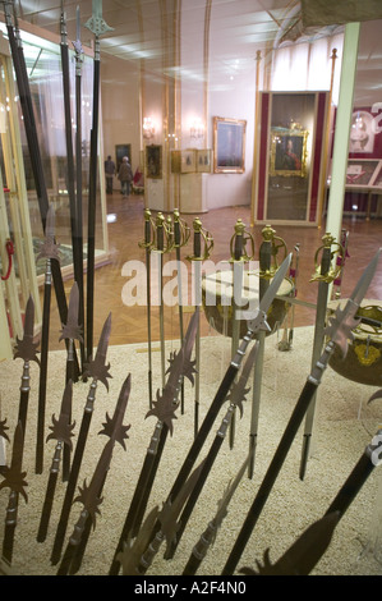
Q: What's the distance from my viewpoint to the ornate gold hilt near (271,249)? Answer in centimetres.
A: 204.4 centimetres
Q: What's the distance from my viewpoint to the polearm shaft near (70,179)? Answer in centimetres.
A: 256.5 centimetres
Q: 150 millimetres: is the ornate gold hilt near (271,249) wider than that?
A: Nope
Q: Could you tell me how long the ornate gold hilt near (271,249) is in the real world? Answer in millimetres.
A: 176 millimetres
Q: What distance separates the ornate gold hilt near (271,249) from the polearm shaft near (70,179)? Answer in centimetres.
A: 102.6 centimetres
